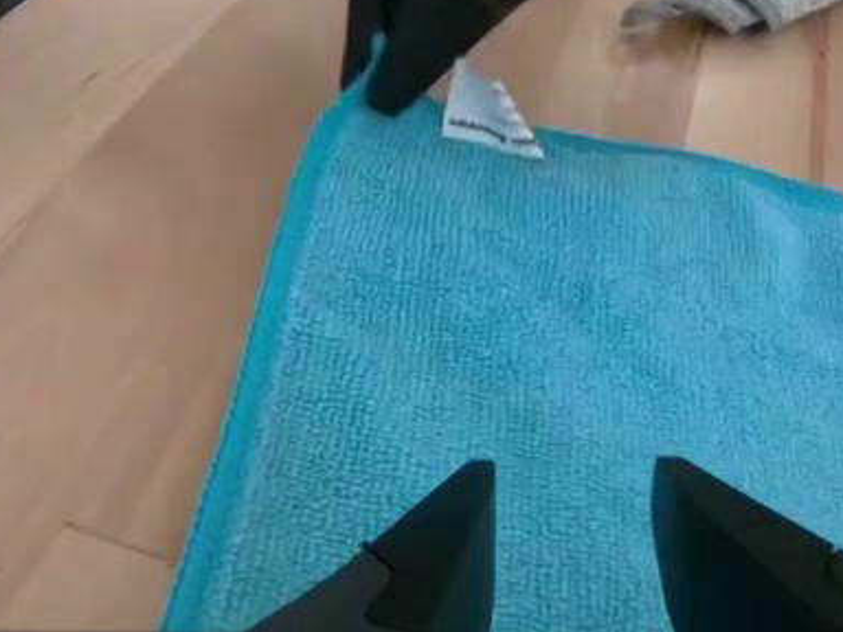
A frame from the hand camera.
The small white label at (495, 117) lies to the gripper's left.
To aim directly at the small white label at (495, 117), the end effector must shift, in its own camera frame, up.
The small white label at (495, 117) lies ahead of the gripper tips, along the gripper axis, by 0.12 m.
